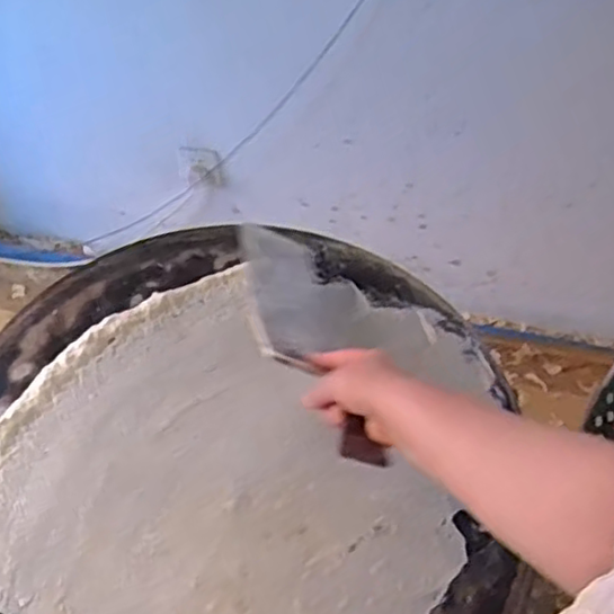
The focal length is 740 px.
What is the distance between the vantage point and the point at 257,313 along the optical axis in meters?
0.732

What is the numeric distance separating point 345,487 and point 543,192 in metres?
0.843

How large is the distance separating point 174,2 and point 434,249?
703 millimetres

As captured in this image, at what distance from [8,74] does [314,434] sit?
1145mm

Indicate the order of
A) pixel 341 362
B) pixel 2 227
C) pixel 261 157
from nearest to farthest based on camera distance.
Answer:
pixel 341 362 → pixel 261 157 → pixel 2 227

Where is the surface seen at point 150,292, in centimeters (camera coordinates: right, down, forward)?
(-18.0, -1.7, 83.7)

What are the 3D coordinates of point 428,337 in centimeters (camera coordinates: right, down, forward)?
(12.9, 3.2, 81.4)

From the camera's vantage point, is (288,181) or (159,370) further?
(288,181)

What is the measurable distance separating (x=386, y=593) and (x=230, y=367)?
0.862 ft

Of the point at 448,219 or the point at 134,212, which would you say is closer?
the point at 448,219

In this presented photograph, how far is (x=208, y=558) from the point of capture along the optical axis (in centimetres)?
65.2

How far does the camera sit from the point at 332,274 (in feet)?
2.801

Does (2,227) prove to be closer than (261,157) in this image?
No

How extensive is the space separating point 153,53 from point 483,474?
1.119 metres

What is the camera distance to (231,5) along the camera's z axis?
1.234 meters

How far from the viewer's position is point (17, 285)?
174.2 cm

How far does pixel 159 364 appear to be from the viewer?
30.64 inches

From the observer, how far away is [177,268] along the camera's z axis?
0.863 m

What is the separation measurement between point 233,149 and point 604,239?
28.78 inches

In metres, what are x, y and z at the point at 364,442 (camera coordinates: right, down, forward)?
(0.045, 0.110, 0.613)

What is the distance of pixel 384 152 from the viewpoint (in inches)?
54.17

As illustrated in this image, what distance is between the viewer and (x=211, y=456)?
0.710 meters

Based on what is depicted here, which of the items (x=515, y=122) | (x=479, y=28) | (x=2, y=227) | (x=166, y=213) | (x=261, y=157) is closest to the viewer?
(x=479, y=28)
